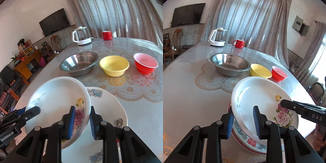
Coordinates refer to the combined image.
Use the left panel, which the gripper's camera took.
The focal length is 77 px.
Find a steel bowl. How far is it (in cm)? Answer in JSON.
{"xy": [78, 64], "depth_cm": 36.8}
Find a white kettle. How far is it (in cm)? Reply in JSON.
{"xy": [82, 36], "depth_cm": 57.5}
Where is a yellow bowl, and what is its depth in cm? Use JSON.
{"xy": [114, 66], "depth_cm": 30.0}
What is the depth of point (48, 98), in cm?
16.8
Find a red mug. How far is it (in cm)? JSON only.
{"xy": [106, 35], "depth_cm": 55.6}
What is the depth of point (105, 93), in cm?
18.3
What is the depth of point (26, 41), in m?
2.106
